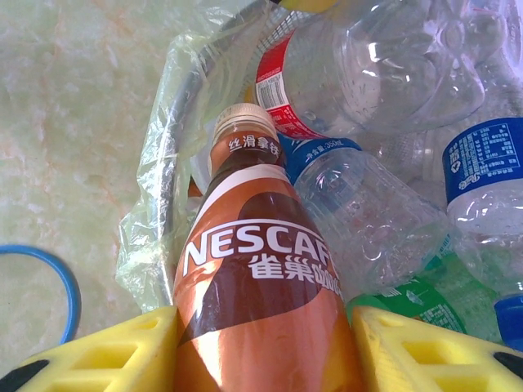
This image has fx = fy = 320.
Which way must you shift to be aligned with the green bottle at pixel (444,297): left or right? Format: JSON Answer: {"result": "right"}
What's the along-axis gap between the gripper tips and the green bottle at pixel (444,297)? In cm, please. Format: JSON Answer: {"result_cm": 6.4}
